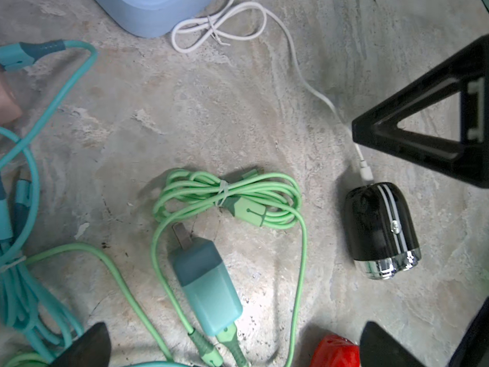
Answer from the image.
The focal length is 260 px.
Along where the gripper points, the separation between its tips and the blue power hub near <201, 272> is 0.05 m.
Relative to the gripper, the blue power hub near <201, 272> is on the left.
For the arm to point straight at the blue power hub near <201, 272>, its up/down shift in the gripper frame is 0.02 m down.
